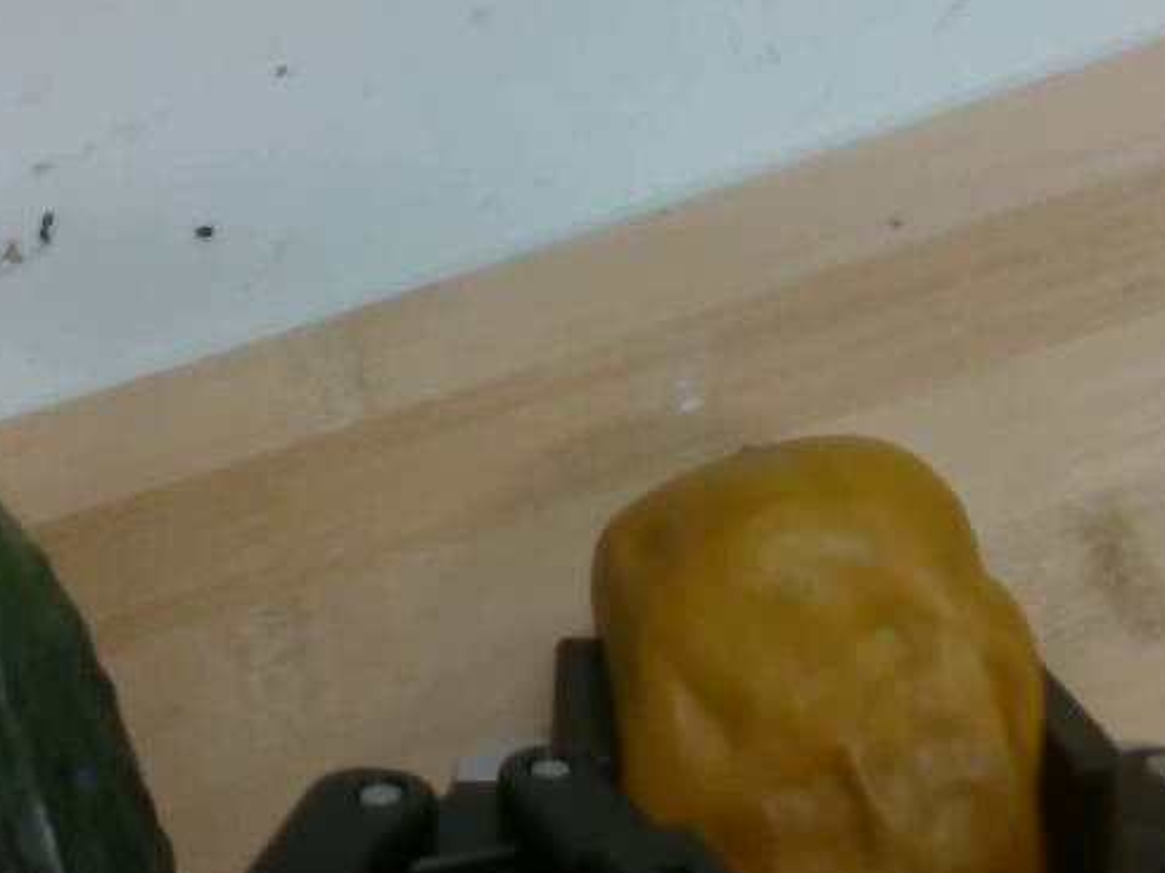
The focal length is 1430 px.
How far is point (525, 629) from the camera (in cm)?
22.2
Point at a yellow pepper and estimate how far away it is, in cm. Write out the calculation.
Position in the image: (829, 677)
Endpoints: (616, 700), (1040, 676)
Span in the image = √((1040 - 616)² + (700 - 676)²) = 425 px
Actual span ≈ 4.5 cm
Depth = focal length × actual span / span in the image = 1430 × 4.5 / 425 = 15.1 cm
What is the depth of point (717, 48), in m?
0.262
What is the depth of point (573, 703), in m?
0.163
